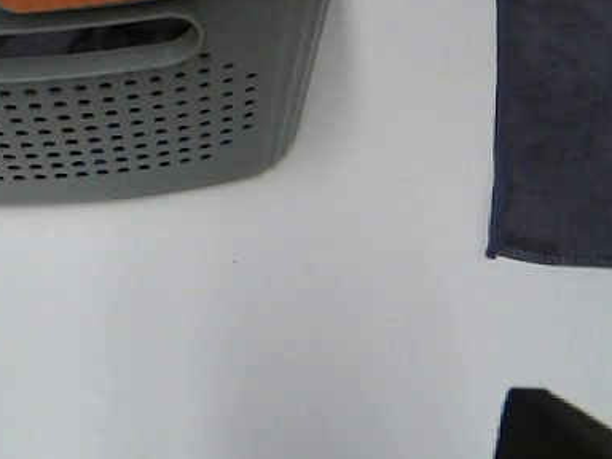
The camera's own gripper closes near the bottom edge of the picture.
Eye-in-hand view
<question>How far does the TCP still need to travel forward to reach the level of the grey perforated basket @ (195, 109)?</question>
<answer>9.7 inches</answer>
